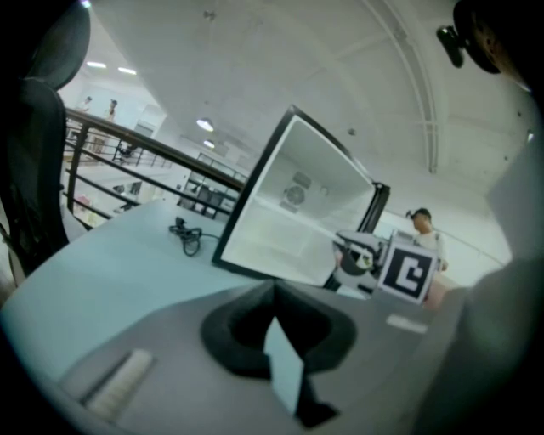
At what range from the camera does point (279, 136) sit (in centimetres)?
26.7

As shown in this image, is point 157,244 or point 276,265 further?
point 276,265

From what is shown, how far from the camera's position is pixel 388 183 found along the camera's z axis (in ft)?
7.990

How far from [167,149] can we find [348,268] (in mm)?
915

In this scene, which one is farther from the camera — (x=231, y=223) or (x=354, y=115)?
(x=354, y=115)

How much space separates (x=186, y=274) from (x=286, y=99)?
3.419 metres

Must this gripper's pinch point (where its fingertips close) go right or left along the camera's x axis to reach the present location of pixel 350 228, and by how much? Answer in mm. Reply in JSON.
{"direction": "right", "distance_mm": 263}

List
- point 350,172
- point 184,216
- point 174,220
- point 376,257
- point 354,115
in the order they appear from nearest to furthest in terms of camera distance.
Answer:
point 376,257, point 350,172, point 174,220, point 184,216, point 354,115

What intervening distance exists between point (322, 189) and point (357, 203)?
0.567 feet

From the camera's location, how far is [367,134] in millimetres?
2173

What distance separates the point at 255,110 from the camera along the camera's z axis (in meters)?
2.692

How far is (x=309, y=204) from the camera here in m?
0.549

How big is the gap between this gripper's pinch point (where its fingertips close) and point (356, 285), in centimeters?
13.2

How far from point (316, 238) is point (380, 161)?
12.168ft

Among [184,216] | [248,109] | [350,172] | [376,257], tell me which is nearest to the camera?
[376,257]

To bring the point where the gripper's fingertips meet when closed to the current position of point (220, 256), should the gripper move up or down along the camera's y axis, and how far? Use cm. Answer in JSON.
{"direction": "down", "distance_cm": 4.1}

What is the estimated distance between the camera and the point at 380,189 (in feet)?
1.201

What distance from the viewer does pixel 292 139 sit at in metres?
0.347

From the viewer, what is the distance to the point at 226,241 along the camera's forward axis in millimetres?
293

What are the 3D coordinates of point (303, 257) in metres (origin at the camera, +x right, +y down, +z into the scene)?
(0.137, 0.180, 0.565)

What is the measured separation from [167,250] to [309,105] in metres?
3.345

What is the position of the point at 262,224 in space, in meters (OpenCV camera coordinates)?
(-0.044, 0.027, 0.514)

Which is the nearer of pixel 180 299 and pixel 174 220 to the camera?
pixel 180 299

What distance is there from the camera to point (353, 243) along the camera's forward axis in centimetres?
20.6

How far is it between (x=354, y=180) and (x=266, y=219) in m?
0.359

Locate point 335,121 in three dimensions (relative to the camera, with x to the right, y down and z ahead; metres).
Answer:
(1.393, -2.158, 2.303)

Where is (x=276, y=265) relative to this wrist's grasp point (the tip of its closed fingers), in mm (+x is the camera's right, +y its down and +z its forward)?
(4, 102, 293)
